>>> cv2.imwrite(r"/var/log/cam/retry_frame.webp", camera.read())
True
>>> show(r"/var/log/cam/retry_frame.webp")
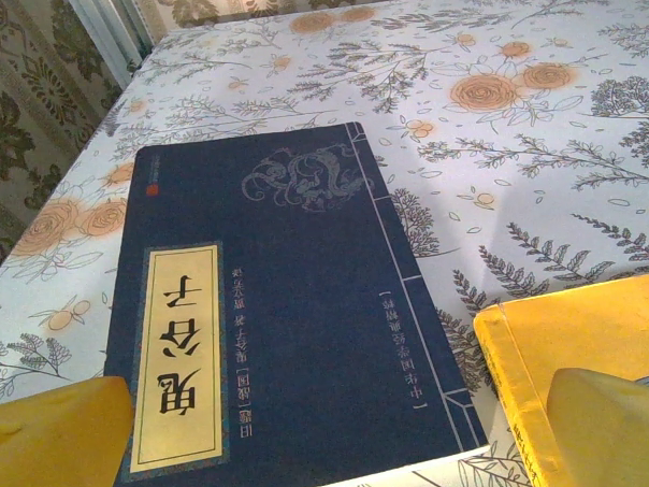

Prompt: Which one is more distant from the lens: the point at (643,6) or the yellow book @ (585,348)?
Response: The point at (643,6)

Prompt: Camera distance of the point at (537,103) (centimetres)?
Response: 24.4 cm

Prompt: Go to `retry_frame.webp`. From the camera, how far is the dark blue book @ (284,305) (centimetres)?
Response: 17.4 cm

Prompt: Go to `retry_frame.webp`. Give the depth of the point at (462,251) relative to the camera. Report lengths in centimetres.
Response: 18.9 cm

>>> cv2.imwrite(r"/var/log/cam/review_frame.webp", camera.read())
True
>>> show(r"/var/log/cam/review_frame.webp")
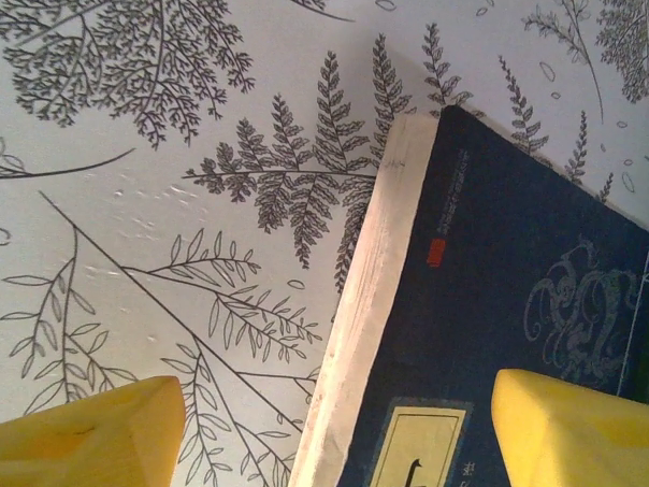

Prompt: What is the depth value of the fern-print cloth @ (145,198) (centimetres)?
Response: 10.4 cm

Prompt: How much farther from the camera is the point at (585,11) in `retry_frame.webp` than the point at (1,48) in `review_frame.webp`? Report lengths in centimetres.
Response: 20.8 cm

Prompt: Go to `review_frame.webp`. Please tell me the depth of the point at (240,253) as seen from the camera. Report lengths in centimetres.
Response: 11.3 cm

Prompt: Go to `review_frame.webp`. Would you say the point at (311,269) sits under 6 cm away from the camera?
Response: No

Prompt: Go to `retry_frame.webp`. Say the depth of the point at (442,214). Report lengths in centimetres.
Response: 20.4 cm

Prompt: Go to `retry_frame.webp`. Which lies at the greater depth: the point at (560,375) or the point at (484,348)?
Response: The point at (484,348)

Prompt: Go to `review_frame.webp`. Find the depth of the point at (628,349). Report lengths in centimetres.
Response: 16.1 cm

